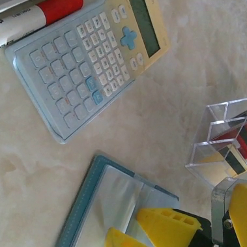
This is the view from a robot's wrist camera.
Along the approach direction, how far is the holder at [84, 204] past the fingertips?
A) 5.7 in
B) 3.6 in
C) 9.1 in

B) 3.6 in

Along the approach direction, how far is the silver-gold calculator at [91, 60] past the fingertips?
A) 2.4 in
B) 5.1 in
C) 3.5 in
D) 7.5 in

B) 5.1 in

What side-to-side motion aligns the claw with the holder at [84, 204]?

Left: 0.6 in.

